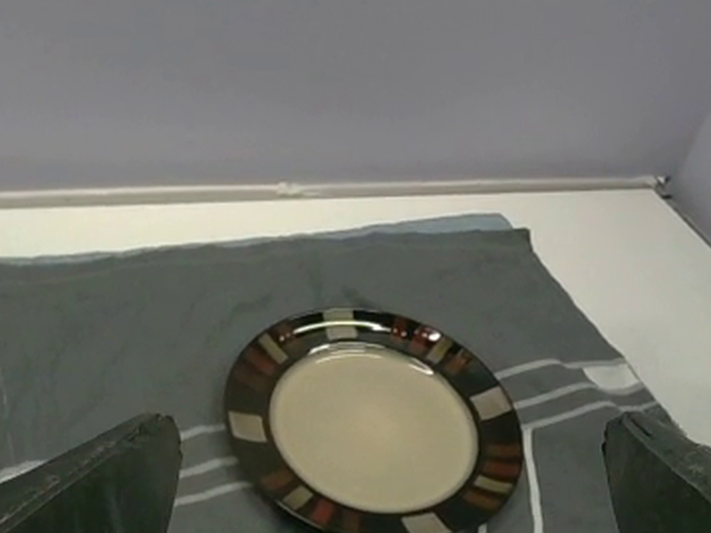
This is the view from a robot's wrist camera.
Query: how far away is the surface at (352, 514) from the surface at (586, 339)
I need it in millimetres.
Result: 321
Query: Is the gap between the camera and the surface at (586, 339) smaller than 300 millimetres?
Result: No.
Query: Compute the depth of the surface at (570, 152) in camera coordinates. I need it in millimetres.
Result: 944
